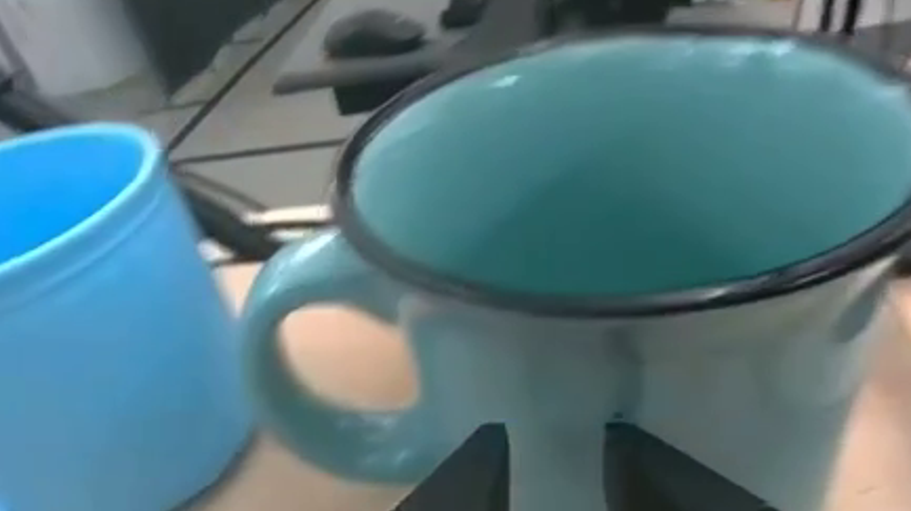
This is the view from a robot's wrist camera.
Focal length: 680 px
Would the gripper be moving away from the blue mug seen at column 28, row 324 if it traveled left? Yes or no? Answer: no
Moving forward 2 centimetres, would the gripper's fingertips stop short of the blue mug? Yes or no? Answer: yes
